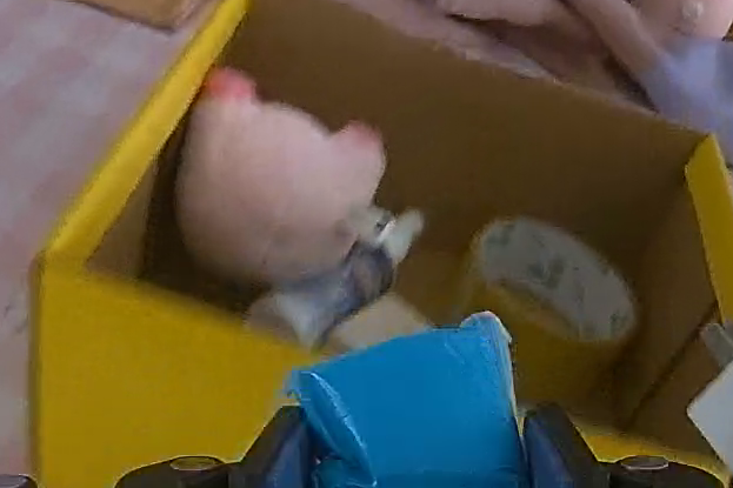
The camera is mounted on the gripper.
### How wide is the pink plush toy near (277, 194) where the fingers would close on it, in cm? Tell me briefly.
Probably around 7.2 centimeters.

### Who's farther from the camera here, the blue packet near (413, 418) or the yellow box near (145, 359)? Answer in a sentence.
The yellow box is the farther one.

### I want to know how far the pink plush toy near (277, 194) is from the camera. (in cm) Answer in a sentence.
It's roughly 32.8 centimeters from the lens.

